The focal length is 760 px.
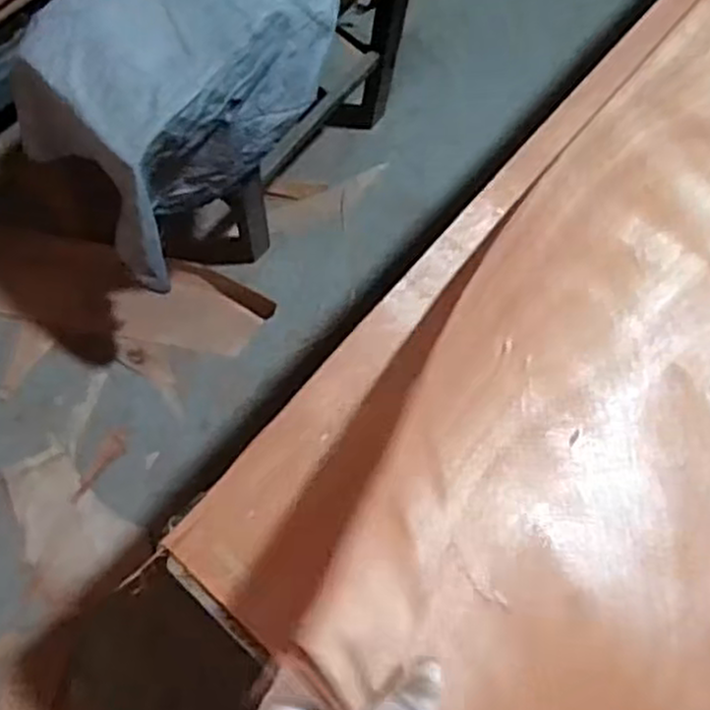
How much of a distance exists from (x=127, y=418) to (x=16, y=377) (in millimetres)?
184

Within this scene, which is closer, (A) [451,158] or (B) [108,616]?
(B) [108,616]

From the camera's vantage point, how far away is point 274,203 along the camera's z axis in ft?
3.809

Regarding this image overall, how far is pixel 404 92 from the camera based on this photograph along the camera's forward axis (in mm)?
1220

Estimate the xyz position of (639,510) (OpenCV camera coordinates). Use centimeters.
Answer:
(19.1, 10.4, 54.0)

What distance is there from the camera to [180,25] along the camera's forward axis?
698 mm

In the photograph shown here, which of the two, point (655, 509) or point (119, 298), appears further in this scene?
point (119, 298)

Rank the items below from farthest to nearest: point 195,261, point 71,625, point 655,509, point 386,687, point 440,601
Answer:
1. point 195,261
2. point 71,625
3. point 655,509
4. point 440,601
5. point 386,687

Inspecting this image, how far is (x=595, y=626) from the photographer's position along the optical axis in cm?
52.5

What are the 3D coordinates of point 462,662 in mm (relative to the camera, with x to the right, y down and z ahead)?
(66, 191, 499)

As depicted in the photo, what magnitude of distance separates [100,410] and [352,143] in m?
0.574

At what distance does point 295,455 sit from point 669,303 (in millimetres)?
297

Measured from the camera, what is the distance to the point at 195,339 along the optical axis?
113.5cm

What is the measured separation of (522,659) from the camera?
1.692 ft

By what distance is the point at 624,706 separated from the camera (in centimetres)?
51.4

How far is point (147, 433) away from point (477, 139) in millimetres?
677

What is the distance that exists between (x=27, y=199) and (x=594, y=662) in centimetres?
103.3

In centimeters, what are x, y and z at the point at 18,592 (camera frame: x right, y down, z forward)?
(-45.8, 32.1, 101.8)

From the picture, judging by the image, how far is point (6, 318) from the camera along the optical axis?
1.073 meters

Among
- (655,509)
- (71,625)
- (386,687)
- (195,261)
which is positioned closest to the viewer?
(386,687)

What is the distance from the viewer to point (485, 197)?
24.11 inches

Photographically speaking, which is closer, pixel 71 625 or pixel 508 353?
pixel 508 353

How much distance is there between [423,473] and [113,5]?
554mm
